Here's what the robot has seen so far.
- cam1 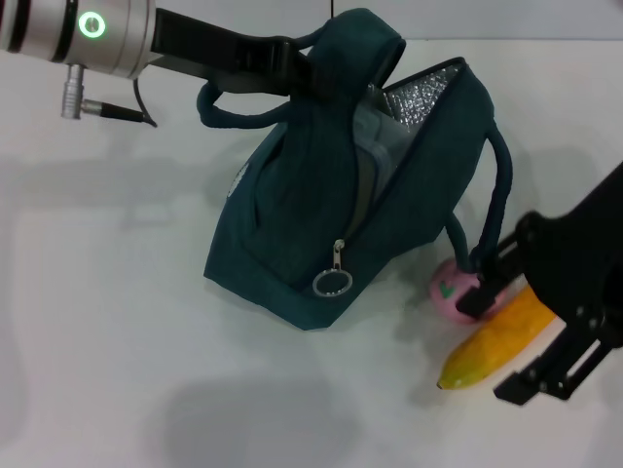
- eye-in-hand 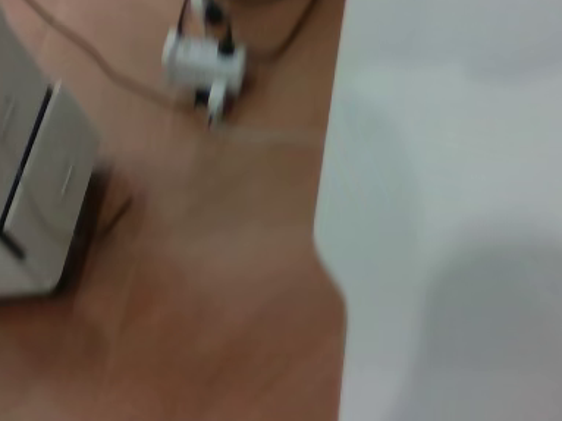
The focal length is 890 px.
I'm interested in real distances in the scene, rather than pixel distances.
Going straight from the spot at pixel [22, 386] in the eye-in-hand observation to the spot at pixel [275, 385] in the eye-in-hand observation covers 0.5 m.
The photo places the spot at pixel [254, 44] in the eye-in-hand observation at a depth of 2.0 m.
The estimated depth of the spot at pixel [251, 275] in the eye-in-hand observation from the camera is 1.6 m.
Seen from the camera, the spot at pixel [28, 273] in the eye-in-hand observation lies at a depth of 1.6 m.
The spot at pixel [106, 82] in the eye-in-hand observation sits 2.0 m from the camera.
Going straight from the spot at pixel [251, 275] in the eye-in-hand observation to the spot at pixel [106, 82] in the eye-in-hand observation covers 0.7 m.
